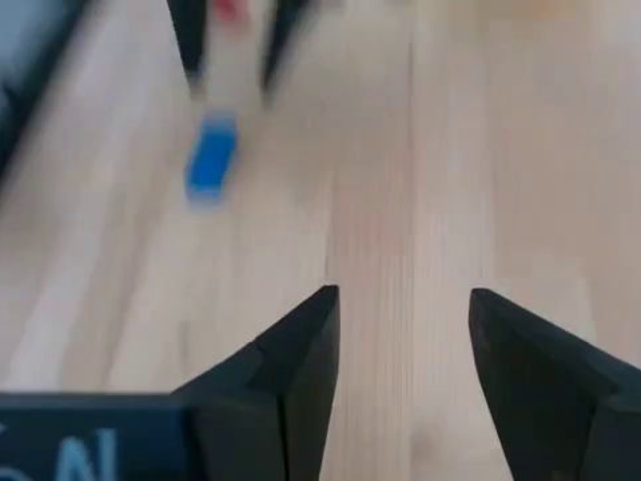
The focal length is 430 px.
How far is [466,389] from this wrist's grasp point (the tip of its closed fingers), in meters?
0.11

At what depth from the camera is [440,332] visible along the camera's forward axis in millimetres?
207

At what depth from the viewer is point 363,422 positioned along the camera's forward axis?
7.51 inches

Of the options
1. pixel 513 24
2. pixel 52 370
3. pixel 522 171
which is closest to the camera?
pixel 52 370

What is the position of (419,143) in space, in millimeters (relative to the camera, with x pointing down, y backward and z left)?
(-60, -262, -62)

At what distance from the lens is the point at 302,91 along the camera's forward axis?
28.5 cm

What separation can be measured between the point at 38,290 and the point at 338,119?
188 mm

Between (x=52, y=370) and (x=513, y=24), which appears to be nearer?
(x=52, y=370)

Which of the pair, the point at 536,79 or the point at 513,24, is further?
the point at 513,24

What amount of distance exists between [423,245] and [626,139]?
6.25 inches

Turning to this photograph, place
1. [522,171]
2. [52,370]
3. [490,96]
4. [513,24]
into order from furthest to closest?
[513,24]
[490,96]
[522,171]
[52,370]

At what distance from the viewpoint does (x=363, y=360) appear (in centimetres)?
20.3

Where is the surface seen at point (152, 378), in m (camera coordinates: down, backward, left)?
(0.063, -0.205, 0.076)

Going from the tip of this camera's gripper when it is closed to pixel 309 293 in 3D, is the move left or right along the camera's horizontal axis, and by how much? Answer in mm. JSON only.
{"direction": "left", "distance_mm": 26}

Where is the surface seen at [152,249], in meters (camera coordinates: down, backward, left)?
(0.005, -0.236, 0.087)

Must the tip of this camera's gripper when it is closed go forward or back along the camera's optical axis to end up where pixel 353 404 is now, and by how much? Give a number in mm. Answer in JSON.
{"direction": "forward", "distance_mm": 87}

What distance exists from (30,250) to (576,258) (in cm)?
29.0

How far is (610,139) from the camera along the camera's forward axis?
0.26 meters

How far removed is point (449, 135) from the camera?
0.26 meters

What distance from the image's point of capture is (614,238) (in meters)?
0.23

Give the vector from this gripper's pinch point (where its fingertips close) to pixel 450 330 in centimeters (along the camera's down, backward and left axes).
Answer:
(2.6, -10.0, -4.3)

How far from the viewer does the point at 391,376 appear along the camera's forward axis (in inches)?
7.84

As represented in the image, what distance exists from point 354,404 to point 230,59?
0.778 feet

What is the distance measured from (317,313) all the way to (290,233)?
148 mm

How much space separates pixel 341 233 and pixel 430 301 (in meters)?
0.06

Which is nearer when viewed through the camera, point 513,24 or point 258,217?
point 258,217

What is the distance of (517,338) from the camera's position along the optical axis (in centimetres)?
7.5
